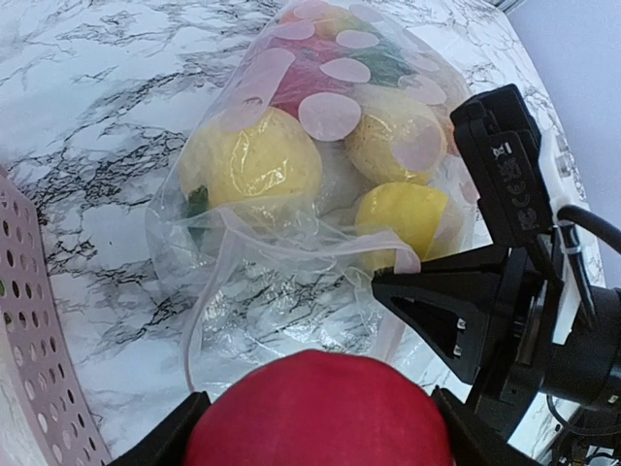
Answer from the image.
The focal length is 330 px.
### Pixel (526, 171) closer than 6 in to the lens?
Yes.

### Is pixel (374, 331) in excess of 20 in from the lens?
No.

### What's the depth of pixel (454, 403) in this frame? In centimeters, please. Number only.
8.3

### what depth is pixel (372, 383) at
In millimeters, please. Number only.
77

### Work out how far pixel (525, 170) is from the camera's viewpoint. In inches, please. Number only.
3.3

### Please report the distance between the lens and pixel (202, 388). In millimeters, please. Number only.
181

